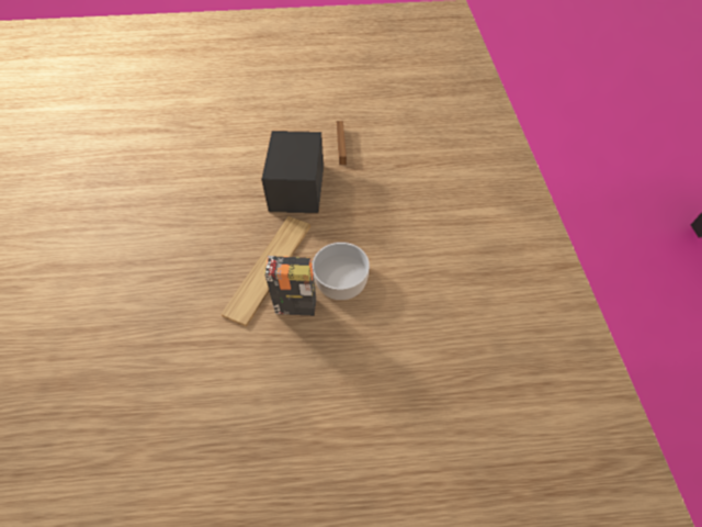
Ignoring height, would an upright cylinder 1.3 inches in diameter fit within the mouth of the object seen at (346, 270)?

Yes.

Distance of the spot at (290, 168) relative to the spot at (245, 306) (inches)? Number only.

5.8

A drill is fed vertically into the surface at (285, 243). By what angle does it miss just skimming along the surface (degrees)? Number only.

90

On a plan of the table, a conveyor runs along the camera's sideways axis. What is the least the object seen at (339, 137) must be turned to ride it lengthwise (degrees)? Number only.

86

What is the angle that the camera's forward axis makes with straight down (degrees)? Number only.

35

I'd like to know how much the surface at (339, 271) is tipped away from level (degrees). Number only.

0

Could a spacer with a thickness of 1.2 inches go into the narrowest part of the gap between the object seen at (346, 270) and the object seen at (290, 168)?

Yes.

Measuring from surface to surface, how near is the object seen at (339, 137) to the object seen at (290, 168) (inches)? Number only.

0.7

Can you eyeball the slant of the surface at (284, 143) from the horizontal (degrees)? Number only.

0

